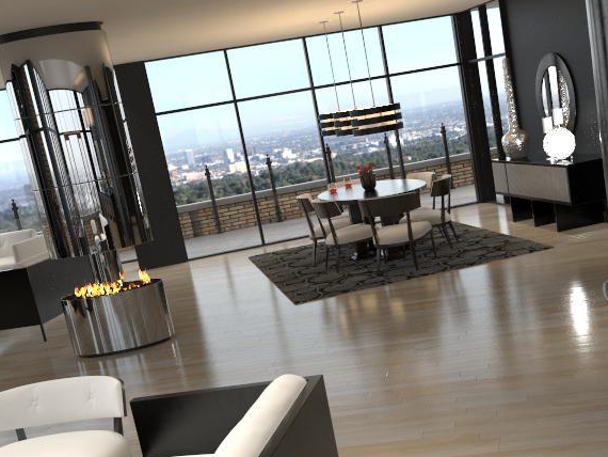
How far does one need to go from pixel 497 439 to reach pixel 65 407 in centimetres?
218

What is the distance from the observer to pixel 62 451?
4.36 m

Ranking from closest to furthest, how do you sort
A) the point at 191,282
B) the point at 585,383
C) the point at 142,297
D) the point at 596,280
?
the point at 585,383 → the point at 596,280 → the point at 142,297 → the point at 191,282

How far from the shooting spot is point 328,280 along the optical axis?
9912 mm

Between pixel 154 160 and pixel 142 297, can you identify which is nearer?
pixel 142 297

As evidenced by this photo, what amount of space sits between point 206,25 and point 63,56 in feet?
7.15

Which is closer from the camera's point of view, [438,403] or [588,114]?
[438,403]

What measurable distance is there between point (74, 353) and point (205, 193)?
5119 millimetres

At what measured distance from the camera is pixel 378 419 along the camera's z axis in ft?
17.4

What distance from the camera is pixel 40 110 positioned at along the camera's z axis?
8.07m

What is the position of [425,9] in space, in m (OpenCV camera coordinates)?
(1.55, -2.76, 12.24)

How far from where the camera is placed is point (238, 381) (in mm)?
6689

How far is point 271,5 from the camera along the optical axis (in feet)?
29.8

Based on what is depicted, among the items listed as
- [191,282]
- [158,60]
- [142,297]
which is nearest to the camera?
[142,297]

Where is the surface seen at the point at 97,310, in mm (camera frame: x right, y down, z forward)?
(-1761, 709, 8262)

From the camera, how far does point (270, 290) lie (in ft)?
32.8

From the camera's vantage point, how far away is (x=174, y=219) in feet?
43.8

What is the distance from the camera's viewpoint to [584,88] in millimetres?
10445

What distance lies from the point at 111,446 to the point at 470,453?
5.67 feet

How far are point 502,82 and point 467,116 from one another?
1261 mm

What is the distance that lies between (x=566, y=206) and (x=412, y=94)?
4076 millimetres

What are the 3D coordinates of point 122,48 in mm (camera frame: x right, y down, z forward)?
(-1978, -1951, 10925)

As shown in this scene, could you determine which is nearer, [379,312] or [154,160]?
[379,312]
